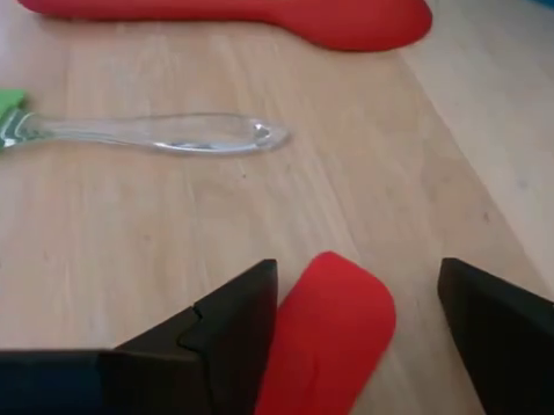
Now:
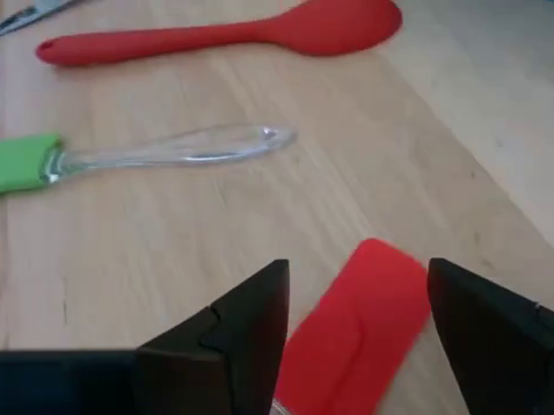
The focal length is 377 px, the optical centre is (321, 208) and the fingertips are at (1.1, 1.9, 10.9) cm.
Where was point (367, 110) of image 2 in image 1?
[377, 120]
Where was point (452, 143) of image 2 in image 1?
[466, 173]
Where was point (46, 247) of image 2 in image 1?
out of view
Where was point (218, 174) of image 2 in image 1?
[195, 169]
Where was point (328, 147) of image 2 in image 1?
[325, 157]
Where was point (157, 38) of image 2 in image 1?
[155, 2]
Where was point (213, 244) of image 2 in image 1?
[173, 250]
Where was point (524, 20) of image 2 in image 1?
out of view
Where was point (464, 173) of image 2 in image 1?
[476, 213]
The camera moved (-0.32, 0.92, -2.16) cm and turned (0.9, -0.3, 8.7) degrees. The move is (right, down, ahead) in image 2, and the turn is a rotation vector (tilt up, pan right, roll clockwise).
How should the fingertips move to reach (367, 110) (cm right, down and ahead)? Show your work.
Match in image 1: (377, 120)
Lens distortion: small
With the camera's turn undone = (377, 120) rotated by (-0.9, 0.3, -8.7) degrees = (365, 119)
Disparity in y = 119 - 110 = 9 px, too small to triangulate
Estimated depth: about 16.3 cm
Right of the camera = (x - centre x) * depth / focal length = (367 - 321) * 16.3 / 377 = 2.0 cm
Down from the camera = (y - centre y) * depth / focal length = (110 - 208) * 16.3 / 377 = -4.2 cm
From the fingertips = (right, down, depth) - fingertips = (2.0, -4.2, 16.3) - (1.1, 1.9, 10.9) = (0.9, -6.1, 5.4) cm
Between the fingers? no
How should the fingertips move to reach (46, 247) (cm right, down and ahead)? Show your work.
Match in image 1: out of view, so can't triangulate
Estimated depth: about 15.8 cm
Right of the camera: about -11.7 cm
Down from the camera: about 1.7 cm
From the fingertips = (right, down, depth) - fingertips = (-11.7, 1.7, 15.8) - (1.1, 1.9, 10.9) = (-12.8, -0.2, 4.9) cm
Between the fingers? no
